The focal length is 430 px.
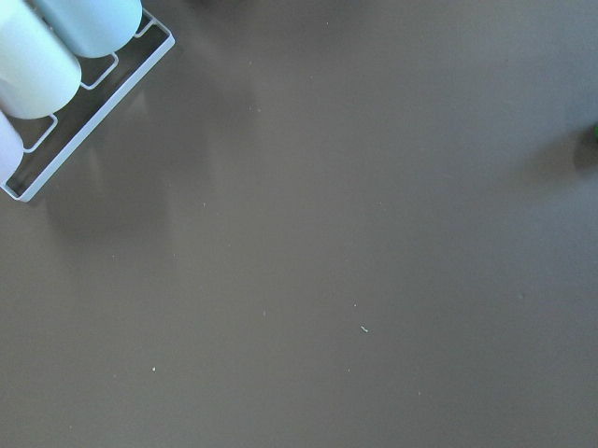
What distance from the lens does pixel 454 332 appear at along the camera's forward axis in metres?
0.418

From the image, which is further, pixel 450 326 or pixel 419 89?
pixel 419 89

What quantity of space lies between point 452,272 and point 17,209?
43.5 cm

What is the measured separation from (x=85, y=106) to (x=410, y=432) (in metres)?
0.451

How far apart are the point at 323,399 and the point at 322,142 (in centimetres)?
25.0

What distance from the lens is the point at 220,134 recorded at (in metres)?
0.440

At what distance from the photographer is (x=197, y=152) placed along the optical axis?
1.438 ft

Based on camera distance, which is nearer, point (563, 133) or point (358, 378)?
point (358, 378)

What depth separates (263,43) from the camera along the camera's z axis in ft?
1.482

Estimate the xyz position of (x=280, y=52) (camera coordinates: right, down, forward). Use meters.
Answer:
(-0.019, -0.180, 0.450)

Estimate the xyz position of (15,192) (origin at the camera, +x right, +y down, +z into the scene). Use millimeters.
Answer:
(-283, -34, 432)

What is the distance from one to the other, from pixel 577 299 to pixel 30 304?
0.532 meters

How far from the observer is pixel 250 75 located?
0.448 m

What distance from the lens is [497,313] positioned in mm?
420

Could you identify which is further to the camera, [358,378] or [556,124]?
[556,124]

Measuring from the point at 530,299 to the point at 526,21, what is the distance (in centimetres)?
28.9

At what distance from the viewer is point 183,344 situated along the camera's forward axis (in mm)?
417

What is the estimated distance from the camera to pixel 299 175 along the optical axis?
0.435 meters

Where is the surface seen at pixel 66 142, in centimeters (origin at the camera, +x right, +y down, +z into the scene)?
(-23.4, -8.5, 43.8)

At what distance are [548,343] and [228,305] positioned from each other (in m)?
0.310

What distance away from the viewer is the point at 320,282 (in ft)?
1.389
